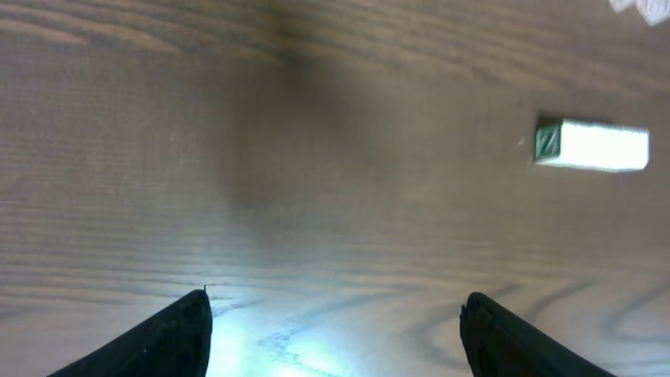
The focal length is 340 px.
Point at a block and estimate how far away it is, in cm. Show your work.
Location: (592, 146)
Opposite edges: (535, 140), (649, 151)
Apparent size = √((649 - 535)² + (151 - 140)²) = 115 px
True size ≈ 9.7 cm
Distance from the camera = focal length × true size / apparent size = 340 × 9.7 / 115 = 28.7 cm
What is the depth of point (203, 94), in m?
0.25
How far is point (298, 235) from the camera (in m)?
0.26
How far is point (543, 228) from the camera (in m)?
0.30
